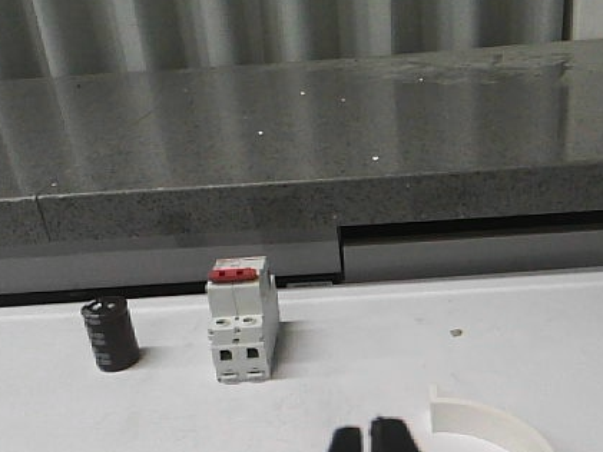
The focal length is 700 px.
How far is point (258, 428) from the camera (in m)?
0.426
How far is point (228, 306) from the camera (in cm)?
46.3
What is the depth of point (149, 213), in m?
0.547
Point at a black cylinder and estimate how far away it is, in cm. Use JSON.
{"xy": [108, 323], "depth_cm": 48.0}
